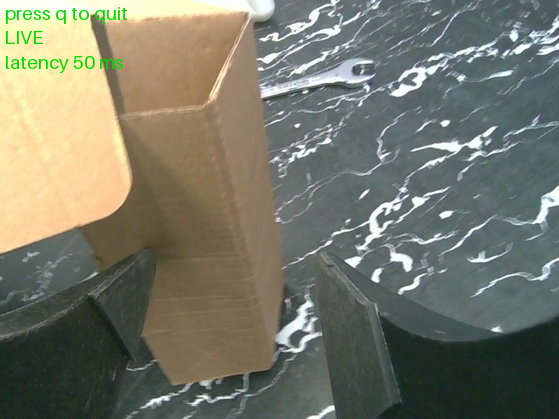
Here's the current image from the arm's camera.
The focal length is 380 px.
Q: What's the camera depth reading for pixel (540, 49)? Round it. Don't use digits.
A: thirty-five centimetres
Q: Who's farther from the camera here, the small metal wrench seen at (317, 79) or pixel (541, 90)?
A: the small metal wrench seen at (317, 79)
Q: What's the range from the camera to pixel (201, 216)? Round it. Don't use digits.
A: fourteen centimetres
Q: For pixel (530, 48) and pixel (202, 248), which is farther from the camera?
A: pixel (530, 48)
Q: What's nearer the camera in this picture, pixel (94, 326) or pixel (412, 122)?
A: pixel (94, 326)
